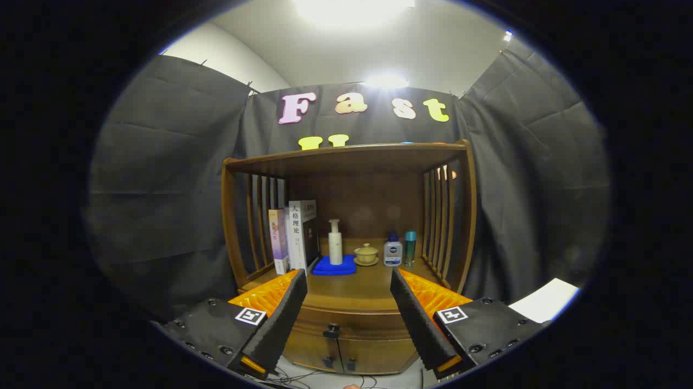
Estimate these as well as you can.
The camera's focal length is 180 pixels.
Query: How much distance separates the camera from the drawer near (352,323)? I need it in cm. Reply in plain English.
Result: Relative to the camera, the drawer near (352,323) sits at a depth of 29.4 cm.
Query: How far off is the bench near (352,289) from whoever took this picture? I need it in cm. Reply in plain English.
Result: In this image, the depth of the bench near (352,289) is roughly 40.8 cm.
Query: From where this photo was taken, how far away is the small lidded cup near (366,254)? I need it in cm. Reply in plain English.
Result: The depth of the small lidded cup near (366,254) is 55.4 cm.
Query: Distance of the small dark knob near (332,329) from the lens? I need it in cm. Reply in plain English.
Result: The picture puts the small dark knob near (332,329) at a depth of 29.4 cm.
